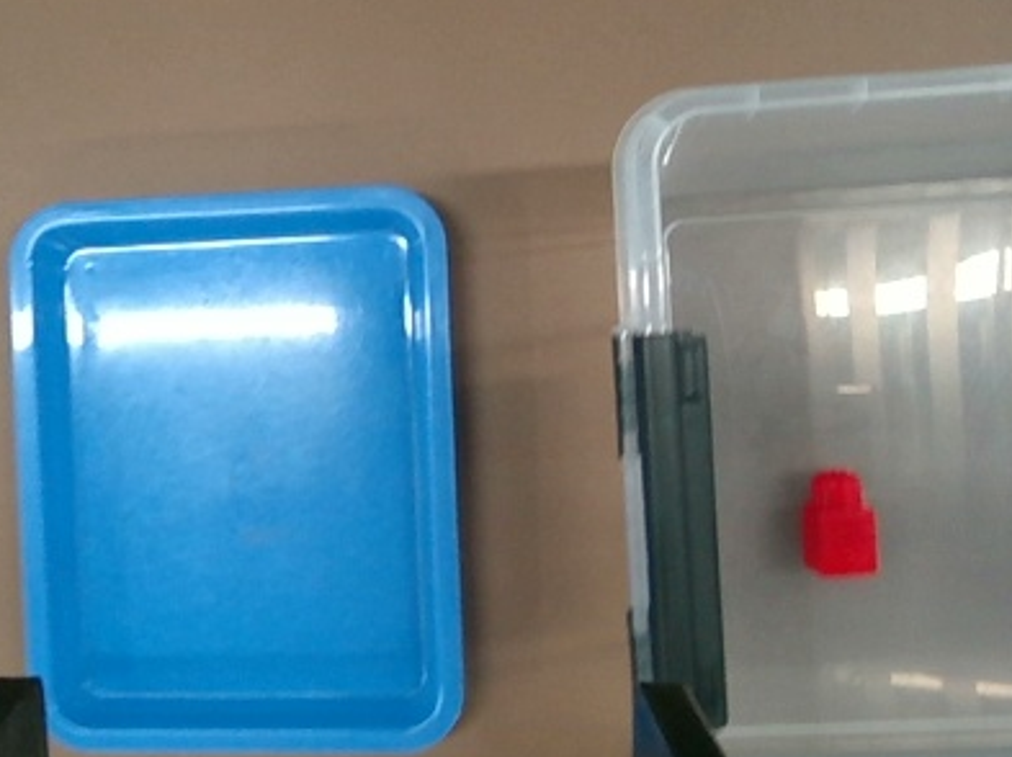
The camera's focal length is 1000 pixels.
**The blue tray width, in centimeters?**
26.3

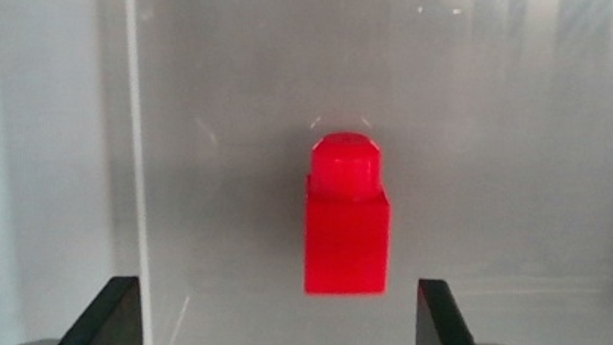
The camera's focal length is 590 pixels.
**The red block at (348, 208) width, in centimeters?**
3.1

